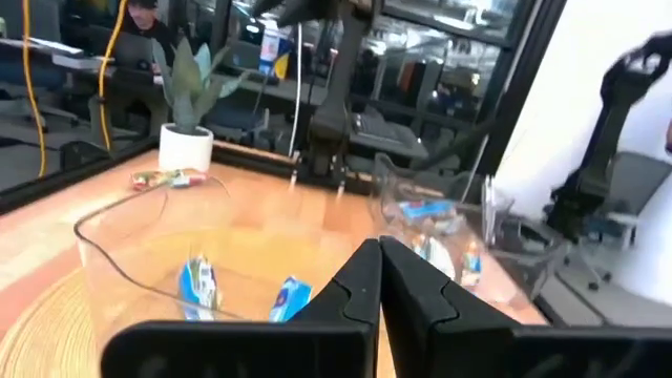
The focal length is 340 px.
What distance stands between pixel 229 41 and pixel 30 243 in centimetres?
88.6

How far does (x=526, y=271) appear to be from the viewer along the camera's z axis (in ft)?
1.687

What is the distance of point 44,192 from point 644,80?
3.411 ft

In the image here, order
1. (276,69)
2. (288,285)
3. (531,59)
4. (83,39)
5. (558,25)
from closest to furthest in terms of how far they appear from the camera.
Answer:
(288,285) < (531,59) < (558,25) < (276,69) < (83,39)

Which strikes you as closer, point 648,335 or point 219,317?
point 648,335

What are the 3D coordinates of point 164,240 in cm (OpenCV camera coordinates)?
(-22.2, 6.2, 43.0)

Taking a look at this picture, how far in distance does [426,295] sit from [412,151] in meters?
1.089

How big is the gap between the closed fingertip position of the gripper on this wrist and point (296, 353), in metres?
0.075

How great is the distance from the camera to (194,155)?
2.139 feet

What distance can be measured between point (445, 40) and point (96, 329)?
3656 mm

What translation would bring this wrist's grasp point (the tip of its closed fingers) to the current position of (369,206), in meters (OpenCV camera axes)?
(0.054, 0.011, 0.623)

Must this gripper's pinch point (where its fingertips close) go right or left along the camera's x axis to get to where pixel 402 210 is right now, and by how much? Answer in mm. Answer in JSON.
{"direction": "right", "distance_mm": 111}

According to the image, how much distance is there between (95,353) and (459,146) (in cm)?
71.5

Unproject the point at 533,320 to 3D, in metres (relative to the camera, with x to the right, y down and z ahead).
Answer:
(0.271, 0.179, 0.469)

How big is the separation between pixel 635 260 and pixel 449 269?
3340 millimetres

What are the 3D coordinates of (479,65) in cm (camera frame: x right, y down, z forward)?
(139.7, -126.3, 337.6)

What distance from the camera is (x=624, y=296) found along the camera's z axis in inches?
110.83

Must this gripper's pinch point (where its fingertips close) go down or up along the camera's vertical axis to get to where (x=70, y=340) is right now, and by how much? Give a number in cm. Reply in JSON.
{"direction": "down", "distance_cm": 10.0}

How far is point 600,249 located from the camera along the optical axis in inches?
121.18

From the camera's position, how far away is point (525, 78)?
0.688m

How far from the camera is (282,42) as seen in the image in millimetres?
1368

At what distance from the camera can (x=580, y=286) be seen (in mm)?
2800

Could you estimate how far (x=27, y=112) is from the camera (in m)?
3.153

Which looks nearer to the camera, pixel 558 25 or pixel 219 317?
pixel 219 317

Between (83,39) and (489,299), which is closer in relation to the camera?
(489,299)

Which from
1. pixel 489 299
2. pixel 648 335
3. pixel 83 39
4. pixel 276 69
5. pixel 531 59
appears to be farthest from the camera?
pixel 83 39

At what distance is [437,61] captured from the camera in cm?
339.0
